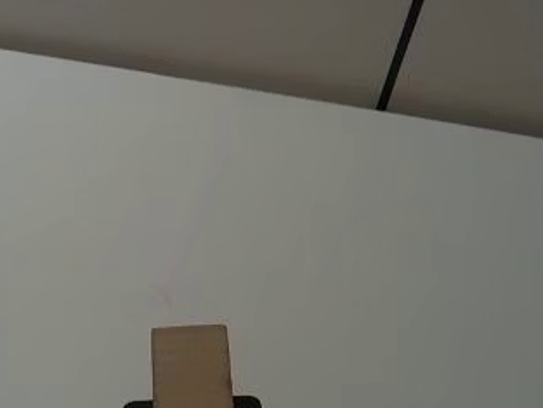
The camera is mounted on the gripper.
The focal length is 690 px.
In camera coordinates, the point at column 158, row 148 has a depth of 0.294 m.
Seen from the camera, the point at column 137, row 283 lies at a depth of 0.254 m.
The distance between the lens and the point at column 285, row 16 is 0.301 m.
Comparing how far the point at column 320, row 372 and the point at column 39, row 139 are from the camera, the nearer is the point at column 320, row 372.
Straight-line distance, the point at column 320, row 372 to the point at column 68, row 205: 0.119 m.
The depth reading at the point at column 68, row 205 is 0.270 m.
